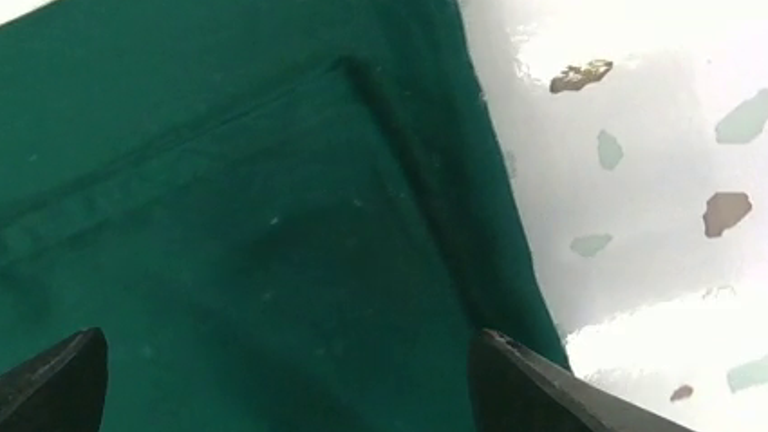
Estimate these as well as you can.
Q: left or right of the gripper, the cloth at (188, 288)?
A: left
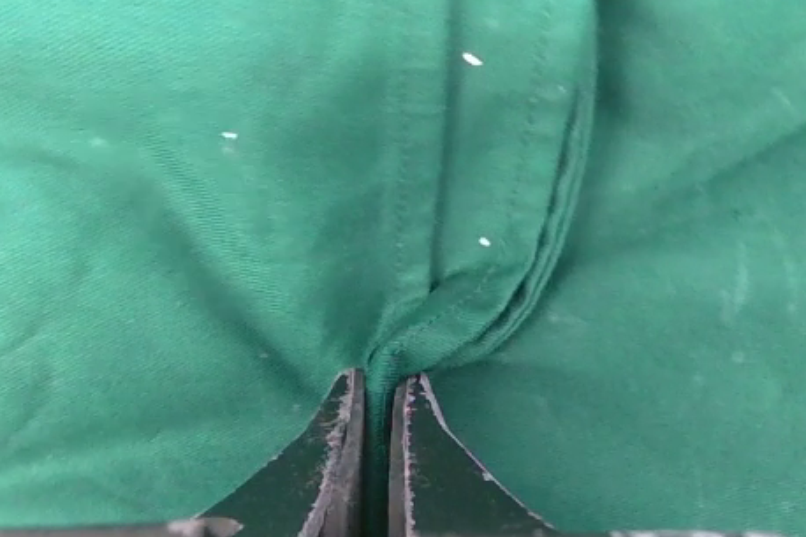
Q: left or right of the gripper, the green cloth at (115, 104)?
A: left
